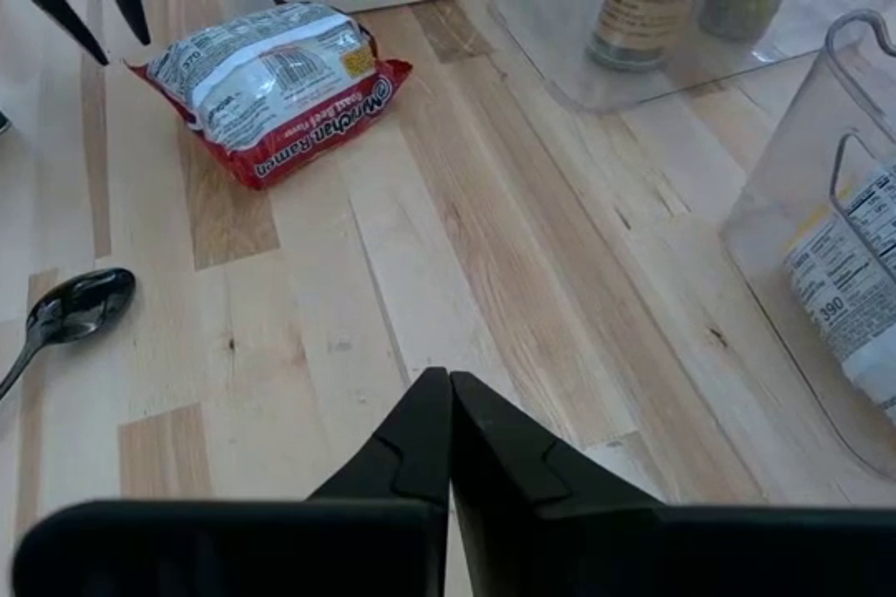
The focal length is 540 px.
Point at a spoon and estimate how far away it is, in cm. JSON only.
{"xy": [80, 307], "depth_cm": 26.1}
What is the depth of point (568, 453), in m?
0.070
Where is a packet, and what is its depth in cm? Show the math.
Position in the image: (276, 82)
Opposite edges: (192, 130), (363, 32)
Apparent size = √((363 − 192)² + (130 − 32)²) = 197 px
Physical size ≈ 11.5 cm
Distance from the camera = focal length × physical size / apparent size = 540 × 11.5 / 197 = 31.5 cm
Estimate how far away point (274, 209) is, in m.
0.303
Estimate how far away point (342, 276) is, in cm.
27.9
